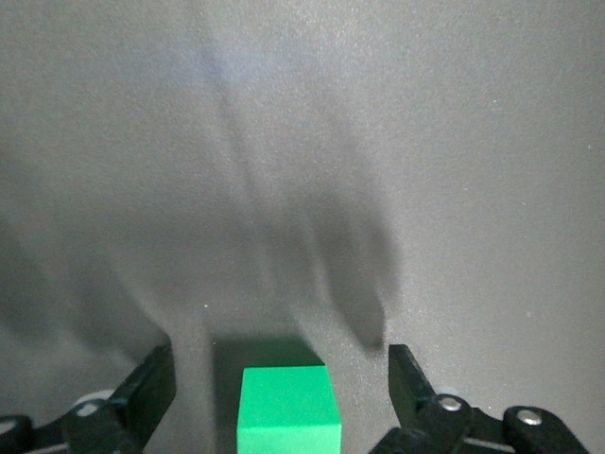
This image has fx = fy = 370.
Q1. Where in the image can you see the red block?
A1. The camera can't see the red block from here.

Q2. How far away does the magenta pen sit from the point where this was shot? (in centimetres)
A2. I can't tell, because I don't see any magenta pen.

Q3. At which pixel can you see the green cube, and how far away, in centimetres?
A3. (288, 410), 12.2 centimeters

